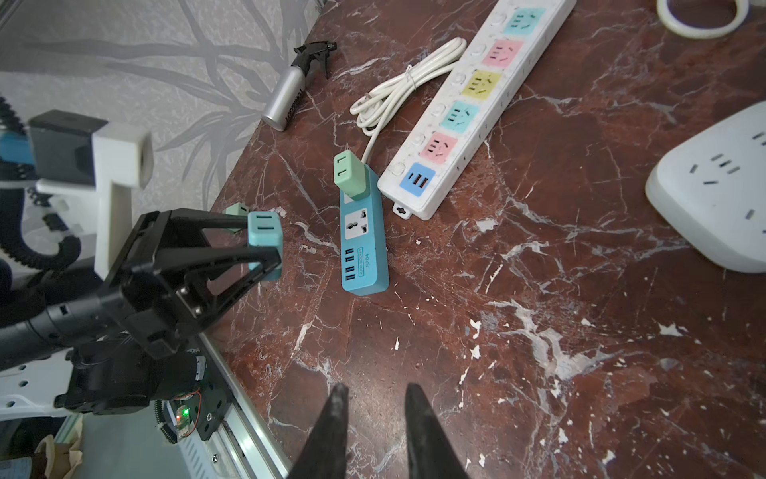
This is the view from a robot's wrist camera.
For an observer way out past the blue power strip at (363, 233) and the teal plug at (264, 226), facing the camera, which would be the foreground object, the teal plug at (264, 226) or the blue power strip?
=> The blue power strip
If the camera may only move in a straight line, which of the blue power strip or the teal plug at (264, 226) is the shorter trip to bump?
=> The teal plug
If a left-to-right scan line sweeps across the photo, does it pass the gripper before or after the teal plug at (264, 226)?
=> After
